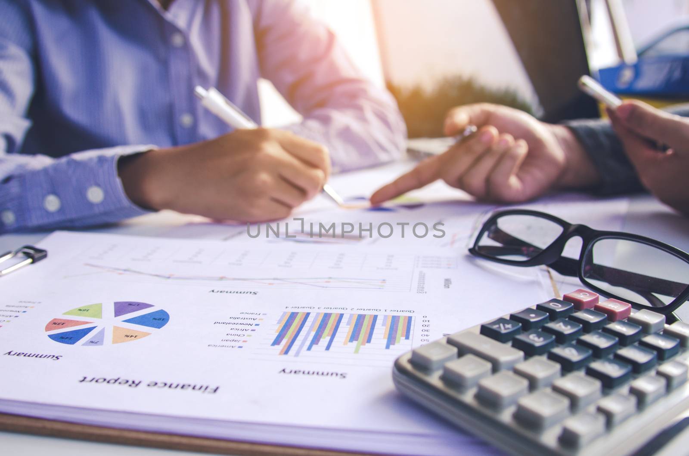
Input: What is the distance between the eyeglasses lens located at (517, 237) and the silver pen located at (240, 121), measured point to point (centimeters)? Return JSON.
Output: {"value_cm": 19.1}
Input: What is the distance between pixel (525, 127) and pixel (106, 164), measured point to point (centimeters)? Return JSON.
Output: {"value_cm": 29.2}
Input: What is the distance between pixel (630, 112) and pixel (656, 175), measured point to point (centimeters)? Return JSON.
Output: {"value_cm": 4.2}
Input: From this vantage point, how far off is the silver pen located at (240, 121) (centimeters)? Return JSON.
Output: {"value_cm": 40.0}
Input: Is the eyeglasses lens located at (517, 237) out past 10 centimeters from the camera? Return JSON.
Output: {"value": true}
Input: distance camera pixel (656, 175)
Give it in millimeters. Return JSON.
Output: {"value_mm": 376}
